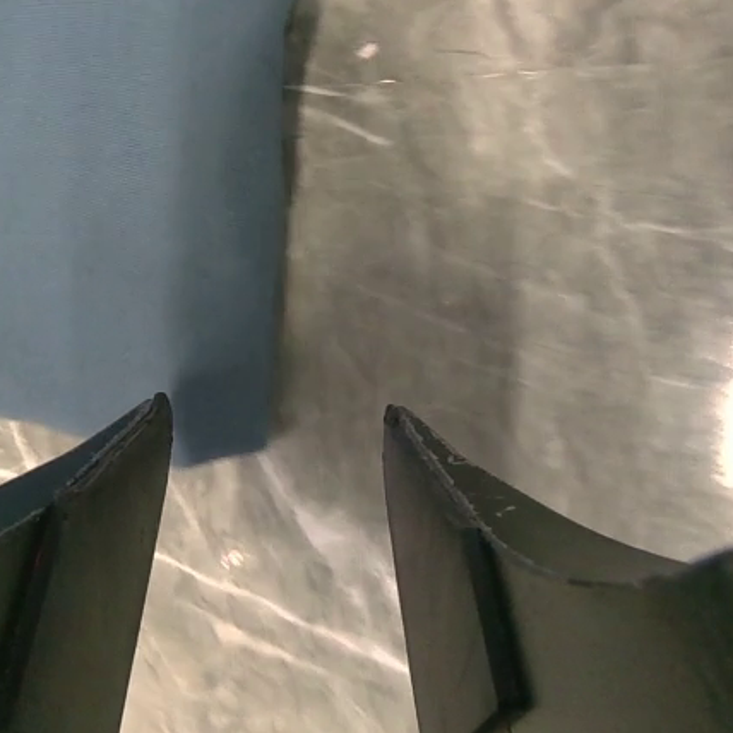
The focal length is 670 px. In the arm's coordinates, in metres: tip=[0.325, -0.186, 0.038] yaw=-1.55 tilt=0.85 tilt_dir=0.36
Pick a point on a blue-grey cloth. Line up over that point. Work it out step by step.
Blue-grey cloth: pixel (21, 189)
Where the gripper would land: (316, 400)
Gap right in the picture: about -0.093 m
Gap up in the picture: about 0.057 m
Picture right, in the arm's axes = (cos(yaw), sin(yaw)) = (cos(-1.55), sin(-1.55)) = (0.021, -1.000)
Picture up, in the arm's axes = (-sin(yaw), cos(yaw)) = (1.000, 0.021)
Move = gap right * picture right + gap up * picture up = -0.093 * (0.021, -1.000) + 0.057 * (1.000, 0.021) = (0.055, 0.094) m
Target = tip + move = (0.325, -0.186) + (0.055, 0.094) = (0.380, -0.092) m
Length of the move = sqrt(0.055^2 + 0.094^2) = 0.109 m
Lined up before the move (within 0.02 m)? 0.109 >= 0.02, so no
